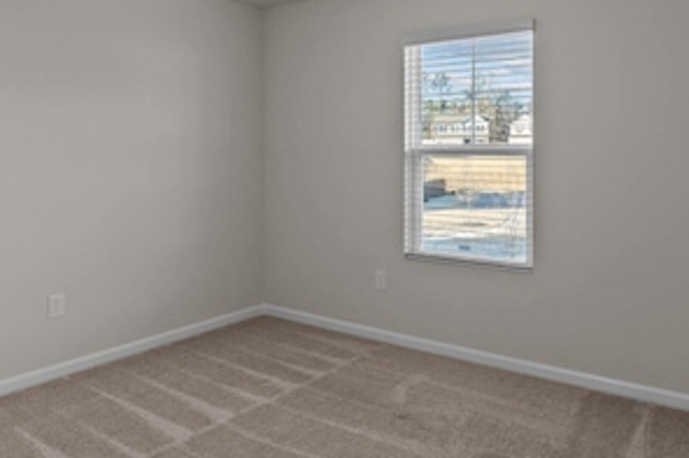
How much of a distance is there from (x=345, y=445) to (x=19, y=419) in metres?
1.61

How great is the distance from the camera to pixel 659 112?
9.89 feet

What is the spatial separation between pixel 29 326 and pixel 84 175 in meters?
0.89

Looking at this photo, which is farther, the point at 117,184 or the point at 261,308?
the point at 261,308

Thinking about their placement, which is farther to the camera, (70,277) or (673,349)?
(70,277)

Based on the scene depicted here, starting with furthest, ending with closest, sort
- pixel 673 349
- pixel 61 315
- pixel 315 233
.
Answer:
pixel 315 233, pixel 61 315, pixel 673 349

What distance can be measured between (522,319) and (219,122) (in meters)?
2.53

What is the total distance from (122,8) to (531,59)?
2.54 metres

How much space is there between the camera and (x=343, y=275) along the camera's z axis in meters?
4.51

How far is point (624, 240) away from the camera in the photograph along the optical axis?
10.5 ft

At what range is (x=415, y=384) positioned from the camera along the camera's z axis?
356 centimetres

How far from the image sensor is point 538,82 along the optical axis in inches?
135

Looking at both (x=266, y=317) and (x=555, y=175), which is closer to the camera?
(x=555, y=175)

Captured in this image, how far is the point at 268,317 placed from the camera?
4939 mm

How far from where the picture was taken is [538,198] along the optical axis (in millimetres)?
3503

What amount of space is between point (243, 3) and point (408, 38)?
1428mm

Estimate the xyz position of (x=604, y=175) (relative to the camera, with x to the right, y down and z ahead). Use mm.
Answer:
(1414, -299, 3242)

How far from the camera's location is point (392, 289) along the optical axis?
4252 millimetres

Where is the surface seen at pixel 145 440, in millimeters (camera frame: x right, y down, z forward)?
(-875, 926, 2980)

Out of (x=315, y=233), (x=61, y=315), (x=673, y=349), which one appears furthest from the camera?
(x=315, y=233)

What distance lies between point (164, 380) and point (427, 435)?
1595 millimetres

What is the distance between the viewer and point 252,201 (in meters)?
4.88

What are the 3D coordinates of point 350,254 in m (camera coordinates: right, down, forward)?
(0.06, 0.16, 4.45)
